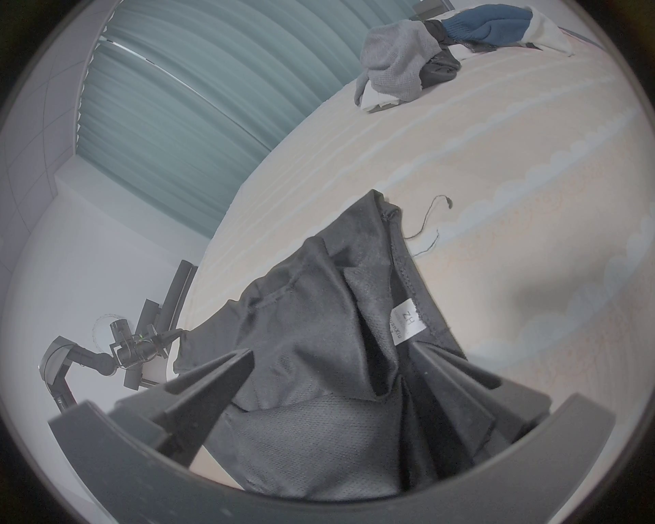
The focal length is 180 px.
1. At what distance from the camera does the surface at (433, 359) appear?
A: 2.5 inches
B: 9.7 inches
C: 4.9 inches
A
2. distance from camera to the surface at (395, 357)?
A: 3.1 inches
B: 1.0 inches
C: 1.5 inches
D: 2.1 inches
A
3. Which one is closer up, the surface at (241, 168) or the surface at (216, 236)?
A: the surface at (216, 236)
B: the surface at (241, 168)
A
